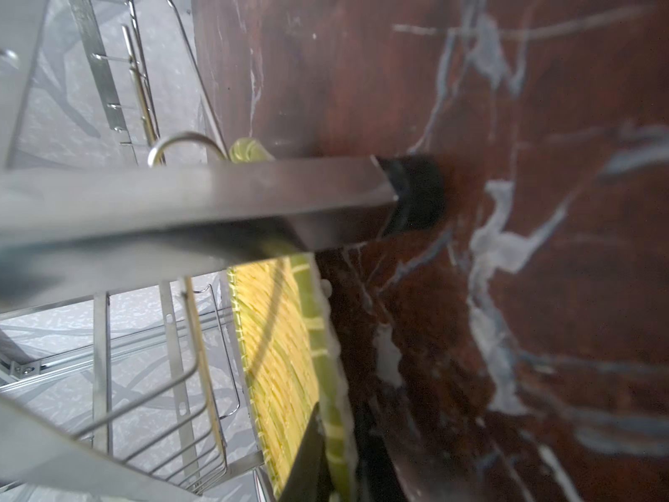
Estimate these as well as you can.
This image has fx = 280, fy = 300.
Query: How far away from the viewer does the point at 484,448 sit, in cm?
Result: 6.1 cm
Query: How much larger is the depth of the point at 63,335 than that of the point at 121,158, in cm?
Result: 16.2 cm
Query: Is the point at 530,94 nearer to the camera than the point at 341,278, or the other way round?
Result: the point at 530,94
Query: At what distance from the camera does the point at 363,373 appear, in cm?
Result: 10.4 cm
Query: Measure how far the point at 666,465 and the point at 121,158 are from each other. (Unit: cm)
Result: 51.5 cm
